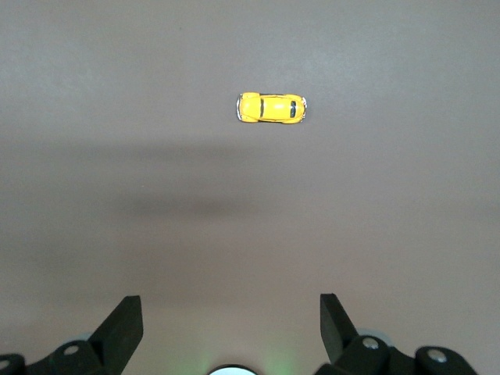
The distance separating the yellow beetle car from the fingertips is 35.9 centimeters.
